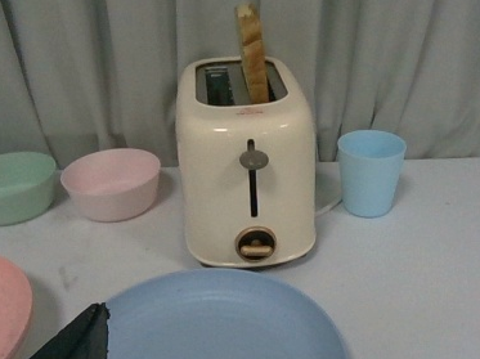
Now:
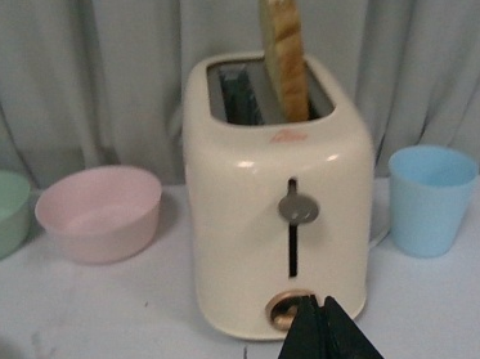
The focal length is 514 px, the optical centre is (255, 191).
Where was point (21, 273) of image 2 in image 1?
[48, 228]
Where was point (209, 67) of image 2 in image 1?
[197, 67]
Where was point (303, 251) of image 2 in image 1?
[261, 195]
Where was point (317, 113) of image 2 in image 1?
[275, 98]
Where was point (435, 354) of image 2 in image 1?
[365, 280]
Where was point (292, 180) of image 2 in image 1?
[251, 140]
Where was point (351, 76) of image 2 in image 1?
[310, 75]
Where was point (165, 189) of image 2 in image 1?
[163, 169]
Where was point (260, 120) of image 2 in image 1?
[232, 103]
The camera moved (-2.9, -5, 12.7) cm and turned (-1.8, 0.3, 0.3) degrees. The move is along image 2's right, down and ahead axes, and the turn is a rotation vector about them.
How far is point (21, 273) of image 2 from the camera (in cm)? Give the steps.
In image 1: (48, 228)
Lens distortion: small
Without the rotation = (48, 228) rotated by (1.8, -0.3, -0.3) degrees = (45, 213)
Parallax in y = 213 - 273 = -60 px
Pixels from centre = 213 - 191 = 22 px
Depth = (focal length × move down - pixels from centre × move ahead) / parallax = (514 × (-5) - 22 × 12.7) / (-60) = (-2570 - 279.4) / (-60) = -2849.4 / (-60) = 47.5 cm
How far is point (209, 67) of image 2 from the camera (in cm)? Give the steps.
In image 1: (197, 67)
Lens distortion: small
Without the rotation = (197, 67) rotated by (1.8, -0.3, -0.3) degrees = (193, 50)
Parallax in y = 50 - 67 = -17 px
Pixels from centre = 50 - 191 = -141 px
Depth = (focal length × move down - pixels from centre × move ahead) / parallax = (514 × (-5) - (-141) × 12.7) / (-17) = (-2570 - (-1790.7)) / (-17) = -779.3 / (-17) = 45.8 cm
